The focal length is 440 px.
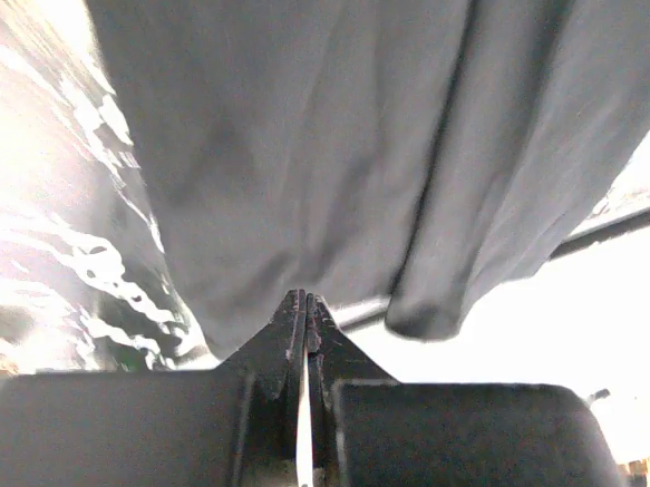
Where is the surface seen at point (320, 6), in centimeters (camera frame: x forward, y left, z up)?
(14.2, 0.1, 7.8)

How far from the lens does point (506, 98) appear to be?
0.19 metres

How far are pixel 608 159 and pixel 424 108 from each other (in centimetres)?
13.4

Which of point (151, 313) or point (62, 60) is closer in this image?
point (62, 60)

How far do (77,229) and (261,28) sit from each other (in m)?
0.12

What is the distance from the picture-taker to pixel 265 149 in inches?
7.22

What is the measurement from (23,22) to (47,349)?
20.9 cm

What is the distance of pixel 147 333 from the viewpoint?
0.910 ft

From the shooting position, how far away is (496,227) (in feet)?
0.87

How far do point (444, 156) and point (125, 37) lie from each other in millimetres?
147

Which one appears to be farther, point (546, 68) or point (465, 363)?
point (465, 363)

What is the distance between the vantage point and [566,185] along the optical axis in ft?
0.84

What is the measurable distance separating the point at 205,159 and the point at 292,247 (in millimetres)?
79

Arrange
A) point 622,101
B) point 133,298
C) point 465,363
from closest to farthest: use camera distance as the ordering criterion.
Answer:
point 622,101 → point 133,298 → point 465,363

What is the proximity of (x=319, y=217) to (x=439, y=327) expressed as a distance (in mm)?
145

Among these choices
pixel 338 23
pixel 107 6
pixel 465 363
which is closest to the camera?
pixel 107 6

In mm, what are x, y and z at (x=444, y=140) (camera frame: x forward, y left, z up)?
(204, -56, 48)

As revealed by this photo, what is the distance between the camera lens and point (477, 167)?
0.23 meters

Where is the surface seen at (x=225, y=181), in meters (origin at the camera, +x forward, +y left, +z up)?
(0.192, 0.044, 0.028)

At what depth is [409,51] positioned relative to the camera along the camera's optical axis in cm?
16.3

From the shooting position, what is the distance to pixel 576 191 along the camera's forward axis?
0.26m

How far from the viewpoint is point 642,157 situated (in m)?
0.26
